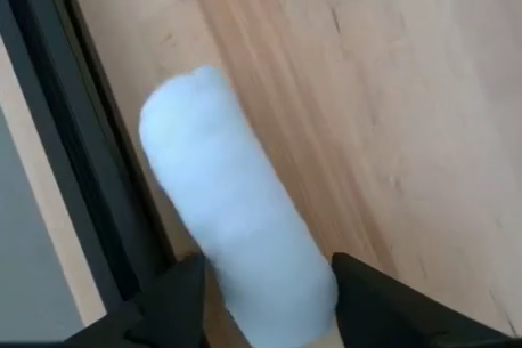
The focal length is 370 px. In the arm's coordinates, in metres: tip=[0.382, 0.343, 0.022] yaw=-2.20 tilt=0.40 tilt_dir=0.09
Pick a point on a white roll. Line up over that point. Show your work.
White roll: pixel (236, 259)
Where the gripper would land: (265, 272)
Offset right in the picture ≈ -0.005 m
Offset up in the picture ≈ 0.006 m
Picture right, in the arm's axes = (cos(yaw), sin(yaw)) = (cos(-2.20), sin(-2.20)) = (-0.589, -0.808)
Picture up, in the arm's axes = (-sin(yaw), cos(yaw)) = (0.808, -0.589)
Move = offset right × picture right + offset up × picture up = -0.005 × (-0.589, -0.808) + 0.006 × (0.808, -0.589) = (0.008, 0.001) m
Goal = tip + move = (0.382, 0.343) + (0.008, 0.001) = (0.390, 0.344) m
Length of the move = √(0.008² + 0.001²) = 0.008 m
Already lined up (within 0.02 m)? 0.008 < 0.02, so yes
